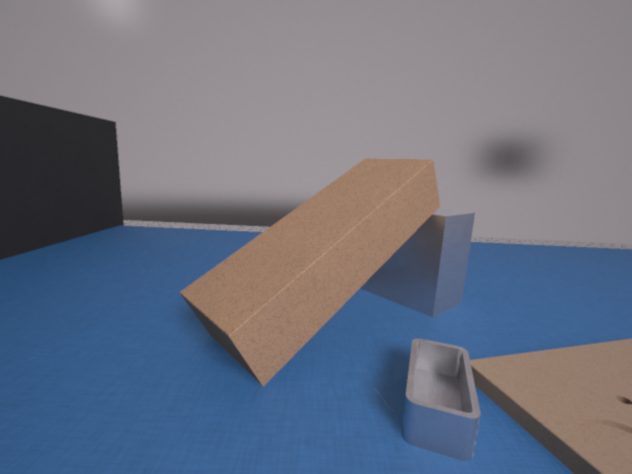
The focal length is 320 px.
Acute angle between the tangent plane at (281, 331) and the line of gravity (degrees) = 0
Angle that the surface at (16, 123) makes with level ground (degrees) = 90
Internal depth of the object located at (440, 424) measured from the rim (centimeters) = 2.0
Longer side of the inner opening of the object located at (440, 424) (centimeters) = 6.1
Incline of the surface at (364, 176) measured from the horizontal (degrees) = 28
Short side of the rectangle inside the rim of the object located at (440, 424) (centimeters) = 2.8
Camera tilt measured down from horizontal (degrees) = 12
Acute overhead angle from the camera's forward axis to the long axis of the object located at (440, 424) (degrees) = 19
